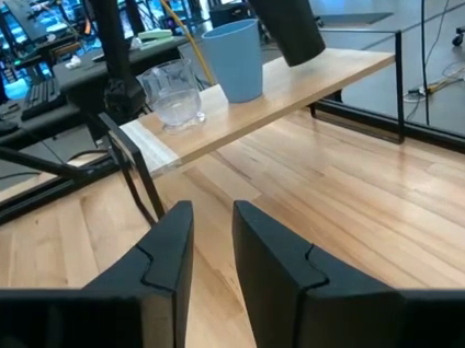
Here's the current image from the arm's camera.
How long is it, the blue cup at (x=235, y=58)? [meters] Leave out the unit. 0.113
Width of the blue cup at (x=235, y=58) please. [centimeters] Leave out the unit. 7.5
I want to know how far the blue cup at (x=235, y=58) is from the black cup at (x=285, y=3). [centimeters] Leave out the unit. 11.3
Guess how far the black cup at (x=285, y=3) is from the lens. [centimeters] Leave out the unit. 50.3
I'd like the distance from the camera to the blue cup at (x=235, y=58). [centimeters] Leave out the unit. 48.7
